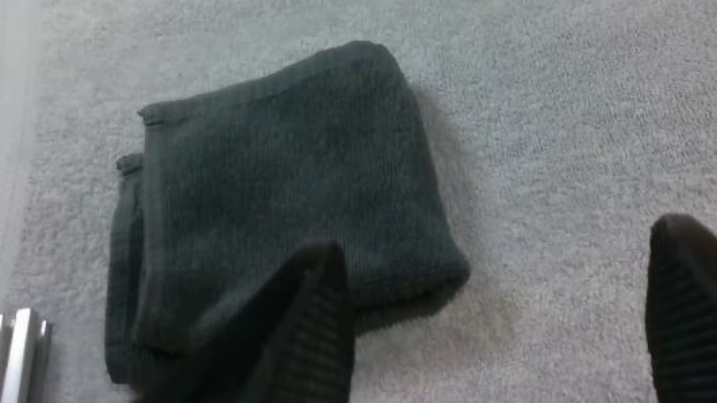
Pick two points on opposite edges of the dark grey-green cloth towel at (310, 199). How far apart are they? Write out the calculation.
Real span ≈ 14.5 cm
Opposite edges: (111, 252), (434, 167)
Apparent span = √((434 - 111)² + (252 - 167)²) = 334 px
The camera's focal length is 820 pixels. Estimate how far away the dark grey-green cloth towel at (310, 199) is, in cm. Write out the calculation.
Distance = focal length × real span / apparent span = 820 × 14.5 / 334 = 35.6 cm
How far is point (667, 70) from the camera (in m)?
0.442
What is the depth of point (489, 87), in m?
0.448
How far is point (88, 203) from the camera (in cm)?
42.3
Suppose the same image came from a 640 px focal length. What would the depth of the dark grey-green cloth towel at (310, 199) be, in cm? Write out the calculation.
Distance = focal length × real span / apparent span = 640 × 14.5 / 334 = 27.8 cm
